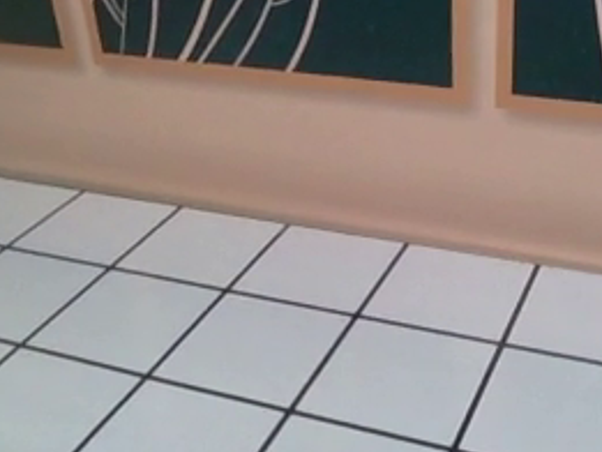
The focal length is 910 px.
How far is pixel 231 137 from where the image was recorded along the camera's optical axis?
760 mm

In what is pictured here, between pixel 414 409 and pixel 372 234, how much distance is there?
21.5 centimetres

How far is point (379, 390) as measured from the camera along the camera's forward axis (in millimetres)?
539

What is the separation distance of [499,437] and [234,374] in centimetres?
16.9

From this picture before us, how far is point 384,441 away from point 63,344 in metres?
0.233

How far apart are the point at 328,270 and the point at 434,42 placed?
179mm

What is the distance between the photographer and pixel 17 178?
2.813 ft

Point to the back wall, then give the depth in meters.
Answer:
(397,183), 0.707 meters

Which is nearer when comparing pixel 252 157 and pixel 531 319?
pixel 531 319

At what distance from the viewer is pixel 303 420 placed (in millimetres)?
522

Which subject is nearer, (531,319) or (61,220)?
(531,319)

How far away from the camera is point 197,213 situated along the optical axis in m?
0.754

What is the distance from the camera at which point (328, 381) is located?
1.806 ft

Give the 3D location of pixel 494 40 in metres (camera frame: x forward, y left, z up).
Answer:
(0.619, -0.133, 0.127)

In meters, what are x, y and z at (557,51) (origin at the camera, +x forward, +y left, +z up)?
(0.601, -0.172, 0.117)

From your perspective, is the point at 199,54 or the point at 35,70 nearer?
the point at 199,54

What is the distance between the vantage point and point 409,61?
0.656 metres

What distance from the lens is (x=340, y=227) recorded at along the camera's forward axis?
28.67 inches
